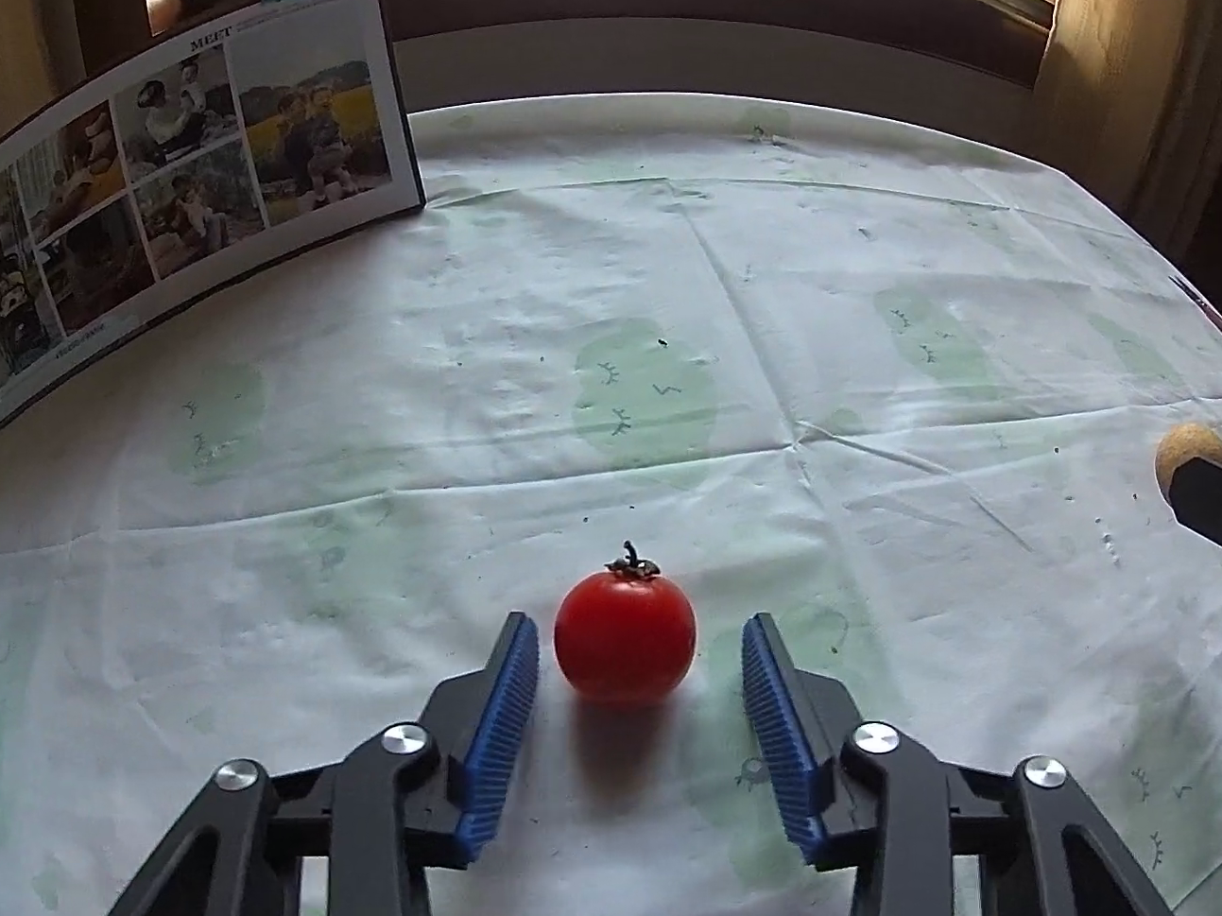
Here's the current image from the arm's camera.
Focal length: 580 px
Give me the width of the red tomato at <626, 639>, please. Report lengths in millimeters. roughly 29 mm
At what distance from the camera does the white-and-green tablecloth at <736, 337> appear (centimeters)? Around 20 cm.
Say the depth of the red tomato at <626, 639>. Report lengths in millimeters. The depth is 108 mm.
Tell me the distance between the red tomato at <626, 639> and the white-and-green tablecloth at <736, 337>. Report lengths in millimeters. Somewhere around 125 mm.
